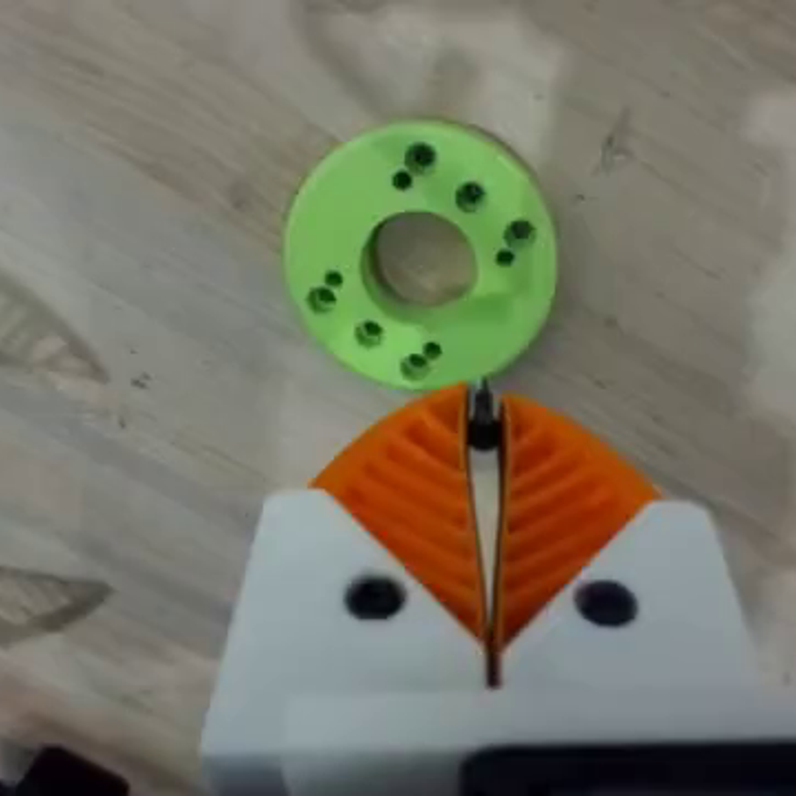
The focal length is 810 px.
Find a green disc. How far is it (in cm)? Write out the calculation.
Location: (421, 166)
Edge pixels: (286, 255), (556, 255)
Span in the image = 556 - 286 = 270 px
True span: about 8.7 cm
Distance from the camera = focal length * true span / span in the image = 810 * 8.7 / 270 = 26.1 cm
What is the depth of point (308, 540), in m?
0.152
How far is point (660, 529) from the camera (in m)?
0.154
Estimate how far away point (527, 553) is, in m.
0.157
